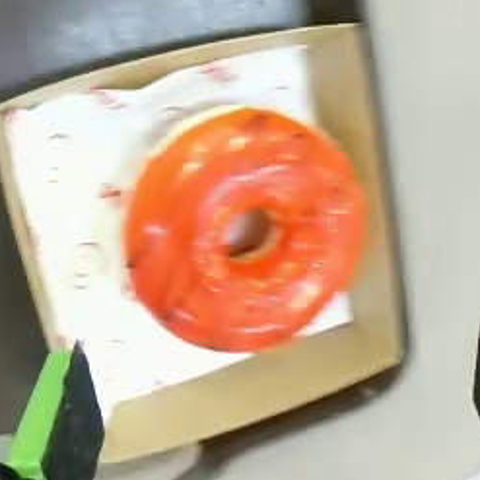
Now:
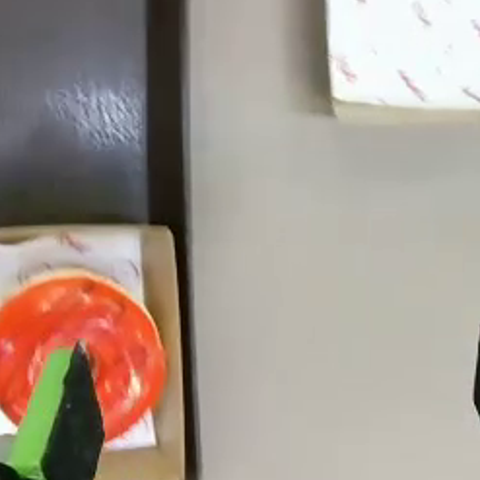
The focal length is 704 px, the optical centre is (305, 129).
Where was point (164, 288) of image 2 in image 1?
[348, 107]
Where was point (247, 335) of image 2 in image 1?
[439, 158]
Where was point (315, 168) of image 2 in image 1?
out of view
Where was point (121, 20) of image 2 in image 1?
out of view
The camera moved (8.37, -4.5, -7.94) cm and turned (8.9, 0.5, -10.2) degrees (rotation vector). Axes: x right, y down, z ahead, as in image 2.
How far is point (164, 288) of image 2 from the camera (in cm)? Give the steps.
In image 1: (348, 107)
Lens distortion: too large to triangulate
Depth ≈ 34.2 cm
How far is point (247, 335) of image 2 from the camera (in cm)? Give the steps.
In image 1: (439, 158)
Lens distortion: too large to triangulate
Depth ≈ 38.9 cm
